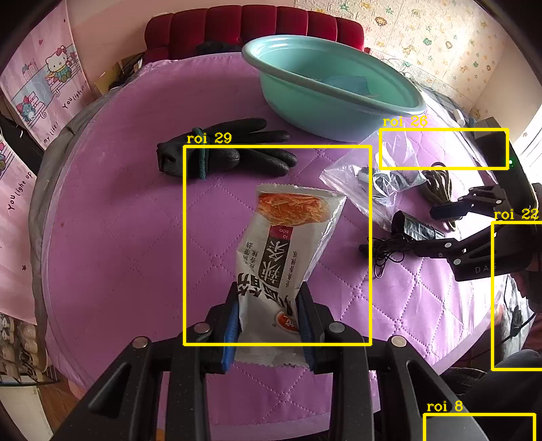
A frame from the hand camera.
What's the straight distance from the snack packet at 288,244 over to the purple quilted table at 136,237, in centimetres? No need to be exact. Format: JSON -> {"estimate_cm": 16}
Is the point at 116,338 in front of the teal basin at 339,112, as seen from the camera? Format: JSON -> {"estimate": true}
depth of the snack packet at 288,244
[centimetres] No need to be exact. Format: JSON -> {"estimate_cm": 12}
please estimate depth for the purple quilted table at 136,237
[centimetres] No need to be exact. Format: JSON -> {"estimate_cm": 18}
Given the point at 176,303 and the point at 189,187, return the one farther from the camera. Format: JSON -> {"estimate": "point at 189,187"}
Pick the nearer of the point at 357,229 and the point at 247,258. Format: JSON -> {"estimate": "point at 247,258"}
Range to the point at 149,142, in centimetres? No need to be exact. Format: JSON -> {"estimate_cm": 23}
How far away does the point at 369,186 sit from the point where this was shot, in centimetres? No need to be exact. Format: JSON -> {"estimate_cm": 21}
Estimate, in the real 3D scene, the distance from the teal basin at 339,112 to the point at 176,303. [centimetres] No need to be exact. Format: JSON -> {"estimate_cm": 25}
